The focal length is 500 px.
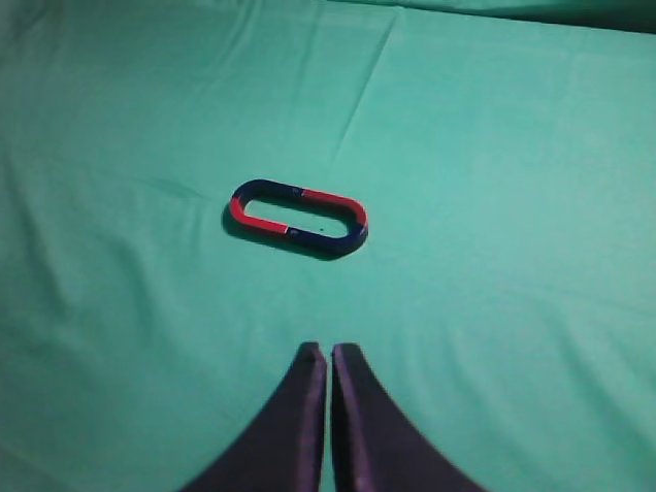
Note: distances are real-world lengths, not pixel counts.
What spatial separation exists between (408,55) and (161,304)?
43.8 cm

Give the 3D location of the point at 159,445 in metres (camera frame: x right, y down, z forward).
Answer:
(-0.157, 0.185, 0.482)

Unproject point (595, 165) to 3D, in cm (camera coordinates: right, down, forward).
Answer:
(29.5, -8.9, 55.9)

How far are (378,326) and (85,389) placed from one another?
299mm

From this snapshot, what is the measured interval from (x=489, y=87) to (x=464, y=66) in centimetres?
4.5

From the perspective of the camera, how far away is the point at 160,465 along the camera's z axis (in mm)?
473

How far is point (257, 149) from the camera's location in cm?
63.5

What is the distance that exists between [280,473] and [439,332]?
0.45 meters

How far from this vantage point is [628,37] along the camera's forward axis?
62.8 cm

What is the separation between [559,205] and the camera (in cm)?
54.3

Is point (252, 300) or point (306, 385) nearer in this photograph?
point (306, 385)

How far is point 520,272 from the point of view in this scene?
0.52 m

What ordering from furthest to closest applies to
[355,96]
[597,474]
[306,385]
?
[355,96], [597,474], [306,385]

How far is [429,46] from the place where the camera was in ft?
2.17

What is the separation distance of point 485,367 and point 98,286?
0.42 metres

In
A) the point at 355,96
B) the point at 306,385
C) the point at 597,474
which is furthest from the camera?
the point at 355,96

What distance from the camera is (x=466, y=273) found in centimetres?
52.3

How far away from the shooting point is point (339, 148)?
2.015 feet

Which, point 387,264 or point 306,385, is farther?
point 387,264

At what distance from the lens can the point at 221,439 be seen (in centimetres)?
47.7

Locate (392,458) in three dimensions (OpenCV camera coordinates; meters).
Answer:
(0.009, 0.030, 0.073)

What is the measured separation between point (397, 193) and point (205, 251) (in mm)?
229
